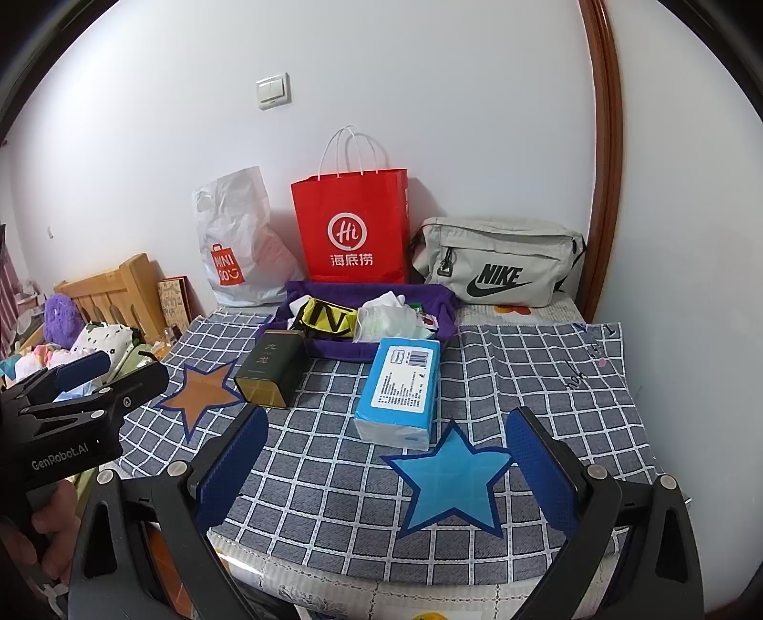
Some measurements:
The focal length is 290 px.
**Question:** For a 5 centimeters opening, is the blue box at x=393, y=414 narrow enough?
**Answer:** No.

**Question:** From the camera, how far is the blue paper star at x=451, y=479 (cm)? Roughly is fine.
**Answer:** About 31 centimeters from the camera.

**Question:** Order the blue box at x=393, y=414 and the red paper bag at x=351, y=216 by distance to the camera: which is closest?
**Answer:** The blue box is in front.

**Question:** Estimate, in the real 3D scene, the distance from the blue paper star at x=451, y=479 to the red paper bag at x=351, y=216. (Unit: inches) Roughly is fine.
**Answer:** approx 20 inches

